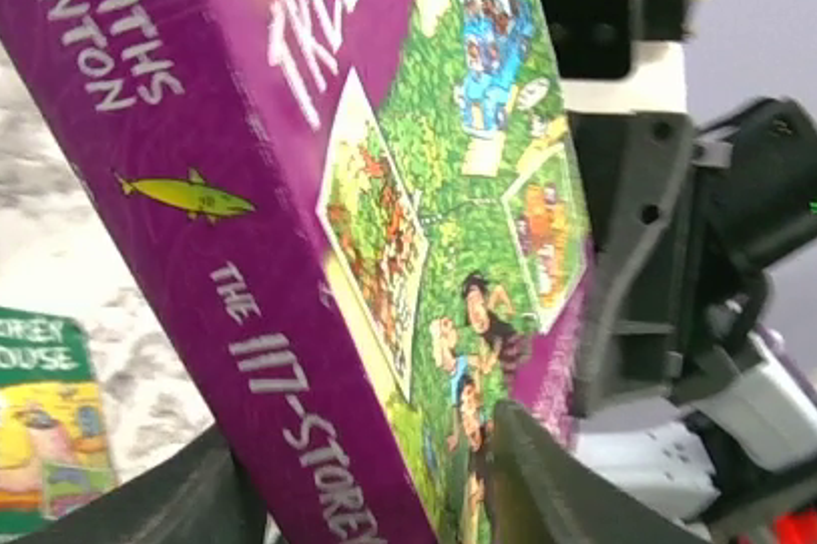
Sharing only one half of the picture, right or left, which half would mostly show the purple book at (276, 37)? -> left
To tow the purple book toward the nearer side edge of the picture, do you pull it left? -> yes
